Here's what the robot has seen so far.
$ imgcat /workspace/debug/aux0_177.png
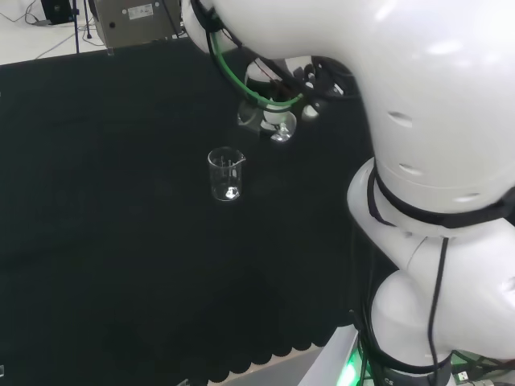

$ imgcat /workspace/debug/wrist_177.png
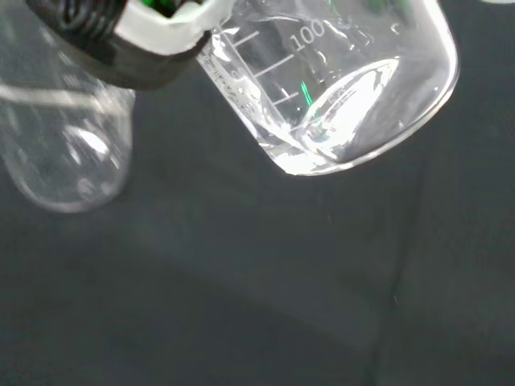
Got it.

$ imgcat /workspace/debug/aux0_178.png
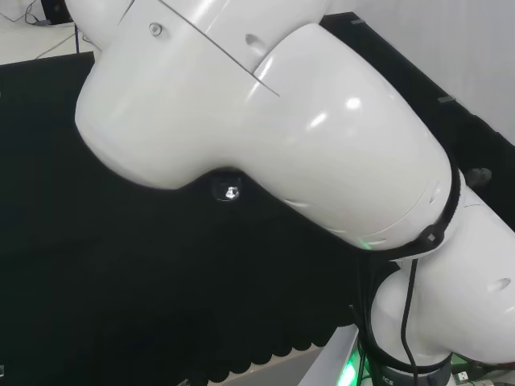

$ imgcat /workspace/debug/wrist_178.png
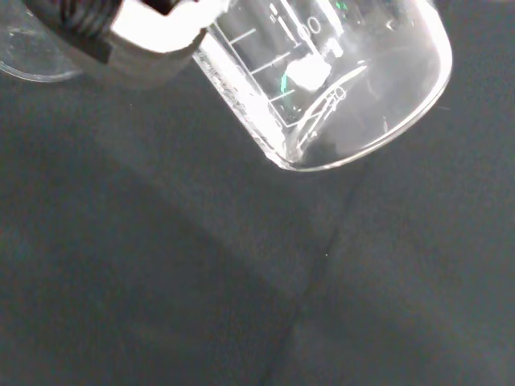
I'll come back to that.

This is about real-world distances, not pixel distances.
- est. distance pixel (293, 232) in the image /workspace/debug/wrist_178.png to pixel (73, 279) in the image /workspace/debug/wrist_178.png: 0.129 m
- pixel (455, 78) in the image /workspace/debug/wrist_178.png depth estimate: 0.409 m
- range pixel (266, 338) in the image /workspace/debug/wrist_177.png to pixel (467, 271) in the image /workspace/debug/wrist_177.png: 0.137 m
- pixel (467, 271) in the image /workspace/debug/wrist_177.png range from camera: 0.309 m
